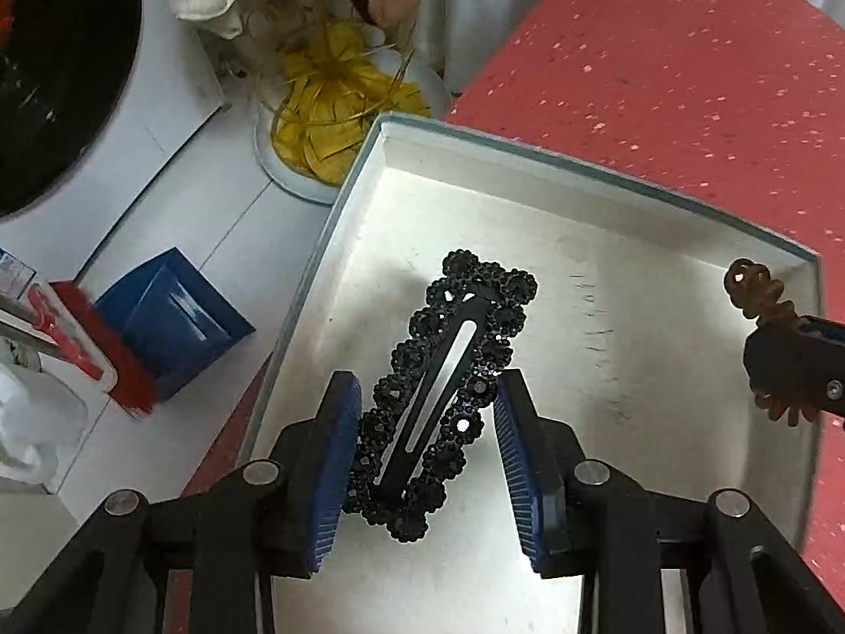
Prompt: As a shutter curtain closes across the frame starting from the right, which is hidden last, the plastic jug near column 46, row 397 or the black beaded hair clip?
Response: the plastic jug

Prompt: If this photo were flipped upside down, would the plastic jug appear above the black beaded hair clip?
Response: yes

Prompt: In a mirrored copy of this image, which would be further right, the black beaded hair clip or the plastic jug?
Response: the plastic jug

Prompt: Using a depth slice that isolates whichever of the black beaded hair clip and the plastic jug is nearer, would the slice exclude the plastic jug?
Response: yes

Prompt: If the photo were a map with north at the top, would the plastic jug be south of the black beaded hair clip?
Response: yes

